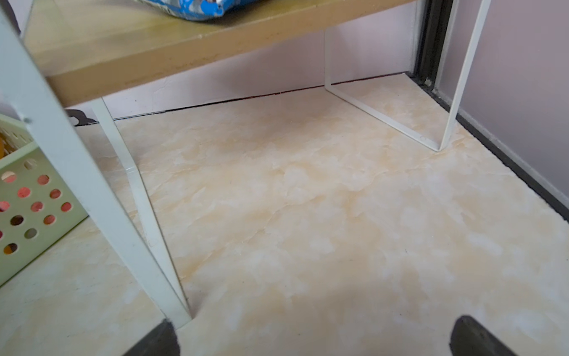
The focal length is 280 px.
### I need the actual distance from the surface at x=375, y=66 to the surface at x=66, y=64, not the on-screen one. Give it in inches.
17.8

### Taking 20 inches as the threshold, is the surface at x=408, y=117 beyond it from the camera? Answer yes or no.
No.

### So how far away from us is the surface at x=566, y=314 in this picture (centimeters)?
16.7

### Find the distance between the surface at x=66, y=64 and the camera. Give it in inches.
4.3

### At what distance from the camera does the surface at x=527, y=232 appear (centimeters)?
21.1

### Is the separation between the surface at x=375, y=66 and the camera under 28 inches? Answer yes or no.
Yes.

